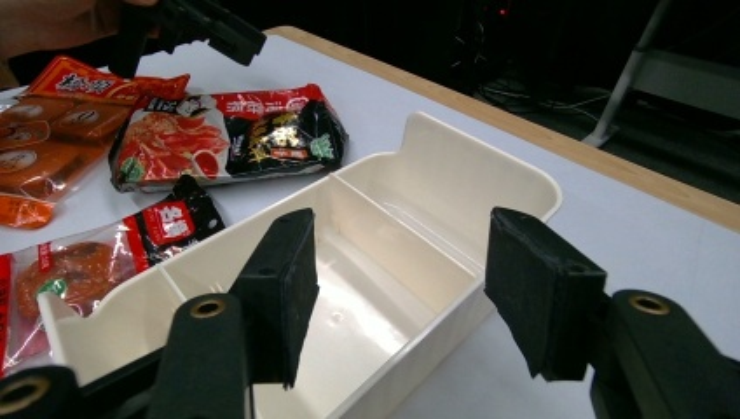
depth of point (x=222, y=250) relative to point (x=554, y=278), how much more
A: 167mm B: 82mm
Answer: A
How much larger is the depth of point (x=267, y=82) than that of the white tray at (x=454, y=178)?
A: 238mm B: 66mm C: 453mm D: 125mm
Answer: A
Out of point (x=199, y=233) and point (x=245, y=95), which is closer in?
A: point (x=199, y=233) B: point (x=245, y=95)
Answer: A
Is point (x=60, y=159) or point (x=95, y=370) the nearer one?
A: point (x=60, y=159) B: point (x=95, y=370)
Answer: B
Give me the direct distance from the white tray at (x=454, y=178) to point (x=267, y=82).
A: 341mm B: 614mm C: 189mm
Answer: A
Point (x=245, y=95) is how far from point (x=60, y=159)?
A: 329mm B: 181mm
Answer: B
